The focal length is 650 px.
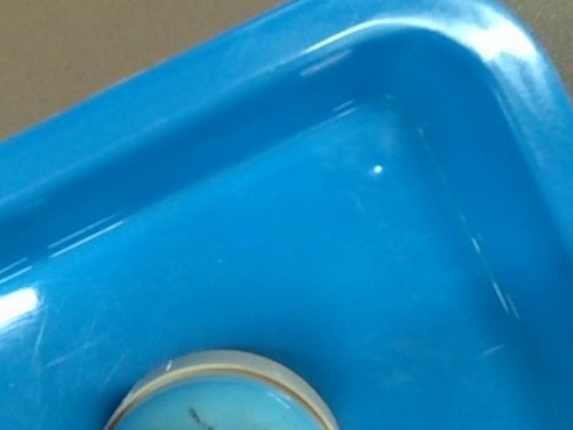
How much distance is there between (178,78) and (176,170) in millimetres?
27

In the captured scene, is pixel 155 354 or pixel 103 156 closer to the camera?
pixel 103 156

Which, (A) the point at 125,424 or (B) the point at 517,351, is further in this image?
(B) the point at 517,351

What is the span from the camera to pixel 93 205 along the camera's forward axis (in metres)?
0.15

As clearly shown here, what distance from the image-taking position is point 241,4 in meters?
0.17

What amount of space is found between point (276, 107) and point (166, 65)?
0.03 metres

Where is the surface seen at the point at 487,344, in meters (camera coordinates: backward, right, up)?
(-0.168, 0.052, -0.034)

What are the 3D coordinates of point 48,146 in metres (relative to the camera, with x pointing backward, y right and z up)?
(-0.133, -0.050, 0.014)

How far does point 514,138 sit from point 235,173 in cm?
6.8

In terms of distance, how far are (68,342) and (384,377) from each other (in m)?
0.08

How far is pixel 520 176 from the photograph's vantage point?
0.14 metres

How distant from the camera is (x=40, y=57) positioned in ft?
0.55

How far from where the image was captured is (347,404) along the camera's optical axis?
0.549 feet

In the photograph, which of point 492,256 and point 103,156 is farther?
point 492,256

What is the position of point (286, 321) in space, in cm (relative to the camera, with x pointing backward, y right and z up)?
(-16.7, 0.0, -2.8)

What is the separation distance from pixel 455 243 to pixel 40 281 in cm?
10.8

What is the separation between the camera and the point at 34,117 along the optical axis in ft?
0.55

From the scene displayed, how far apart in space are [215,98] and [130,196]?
0.04 metres

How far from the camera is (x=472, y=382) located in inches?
6.60

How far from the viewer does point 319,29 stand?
136mm

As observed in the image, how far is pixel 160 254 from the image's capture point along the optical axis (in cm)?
16.6
